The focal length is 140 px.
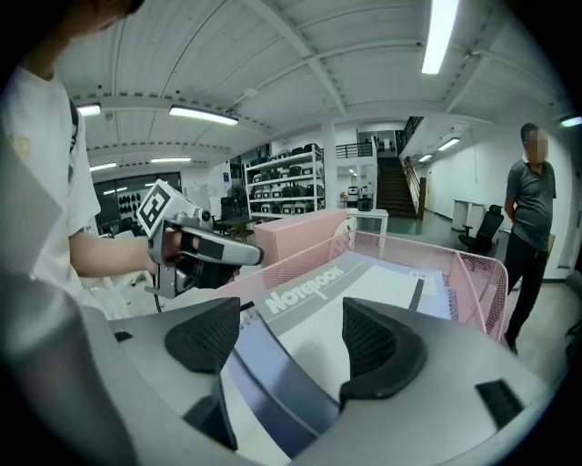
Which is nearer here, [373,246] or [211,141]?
[373,246]

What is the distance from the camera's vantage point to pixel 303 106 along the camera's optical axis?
2178 millimetres

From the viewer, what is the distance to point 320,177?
2.838 meters

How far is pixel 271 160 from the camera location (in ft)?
10.122

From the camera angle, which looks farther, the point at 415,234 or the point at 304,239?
the point at 415,234

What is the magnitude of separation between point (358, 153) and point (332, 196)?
492.3 cm

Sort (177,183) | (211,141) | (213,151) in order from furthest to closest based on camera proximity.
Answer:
(177,183) > (213,151) > (211,141)

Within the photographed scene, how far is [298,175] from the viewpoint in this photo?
9.297ft

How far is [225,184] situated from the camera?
6.031 meters

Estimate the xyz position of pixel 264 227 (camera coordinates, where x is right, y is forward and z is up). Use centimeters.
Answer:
(-4.0, 21.9, 0.5)

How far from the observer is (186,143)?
118.87 inches

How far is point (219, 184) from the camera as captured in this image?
19.006 feet

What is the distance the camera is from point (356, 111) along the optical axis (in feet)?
6.662

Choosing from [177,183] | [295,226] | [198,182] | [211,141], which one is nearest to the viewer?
[295,226]

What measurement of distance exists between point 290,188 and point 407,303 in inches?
120.50

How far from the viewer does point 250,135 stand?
335.8 centimetres

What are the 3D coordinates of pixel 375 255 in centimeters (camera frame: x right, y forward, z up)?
(18.5, 26.4, -5.4)

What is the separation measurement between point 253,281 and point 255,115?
341.6 cm

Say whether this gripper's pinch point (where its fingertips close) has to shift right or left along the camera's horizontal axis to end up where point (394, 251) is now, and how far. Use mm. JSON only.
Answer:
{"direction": "right", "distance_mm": 217}

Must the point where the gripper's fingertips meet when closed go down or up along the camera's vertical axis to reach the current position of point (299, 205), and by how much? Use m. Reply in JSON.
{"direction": "up", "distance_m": 0.613}

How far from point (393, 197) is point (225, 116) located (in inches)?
209.35

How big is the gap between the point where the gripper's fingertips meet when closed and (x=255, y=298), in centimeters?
8.3

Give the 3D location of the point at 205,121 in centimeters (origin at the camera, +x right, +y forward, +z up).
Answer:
(-179.2, 223.8, 234.5)

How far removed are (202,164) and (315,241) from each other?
259.92 inches

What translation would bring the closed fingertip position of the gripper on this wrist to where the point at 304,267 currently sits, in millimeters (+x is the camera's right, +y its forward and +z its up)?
(32, 115, -9)

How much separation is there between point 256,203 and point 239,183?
3533 millimetres
